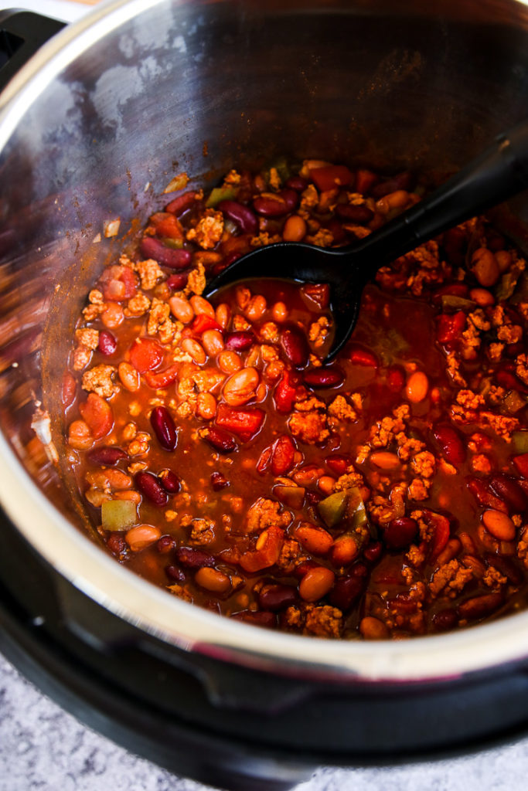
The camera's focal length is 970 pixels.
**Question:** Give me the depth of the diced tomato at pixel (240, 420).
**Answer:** 318 mm

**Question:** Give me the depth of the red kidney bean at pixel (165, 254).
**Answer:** 347 mm

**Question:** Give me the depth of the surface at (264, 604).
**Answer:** 292 mm

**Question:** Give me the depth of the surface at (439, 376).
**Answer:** 332 mm

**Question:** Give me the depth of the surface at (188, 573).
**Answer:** 300 mm

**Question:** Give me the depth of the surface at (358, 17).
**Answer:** 321 mm

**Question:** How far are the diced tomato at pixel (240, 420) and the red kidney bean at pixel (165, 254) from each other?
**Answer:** 71 mm

